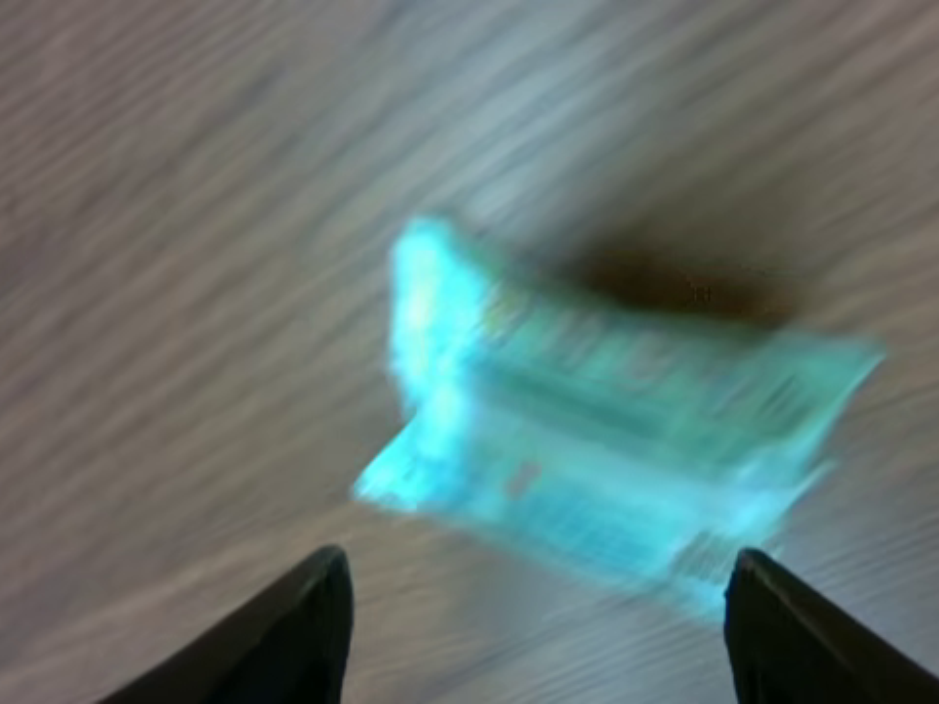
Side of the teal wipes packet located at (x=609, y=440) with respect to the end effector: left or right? Right.
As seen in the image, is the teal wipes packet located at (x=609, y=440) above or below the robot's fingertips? Above.
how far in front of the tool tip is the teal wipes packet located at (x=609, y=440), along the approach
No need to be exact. 7 centimeters.
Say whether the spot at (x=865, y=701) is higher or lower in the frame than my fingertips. Lower.
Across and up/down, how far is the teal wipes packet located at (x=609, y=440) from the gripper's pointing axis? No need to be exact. Right by 2 centimeters, then down by 2 centimeters.
